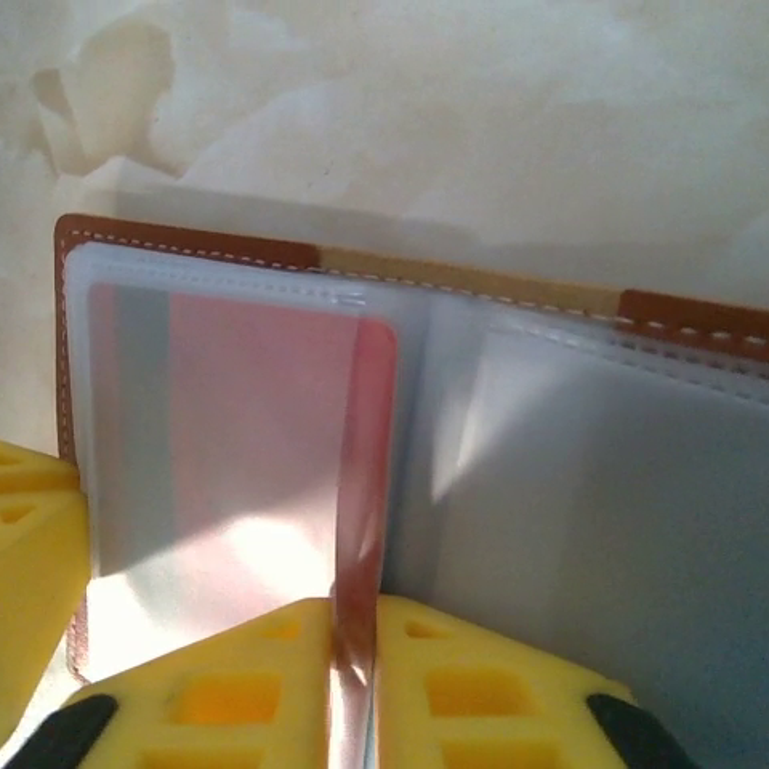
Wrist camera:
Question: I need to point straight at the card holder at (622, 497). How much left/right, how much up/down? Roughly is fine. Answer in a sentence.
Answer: You'd go 3cm to the right and 3cm up.

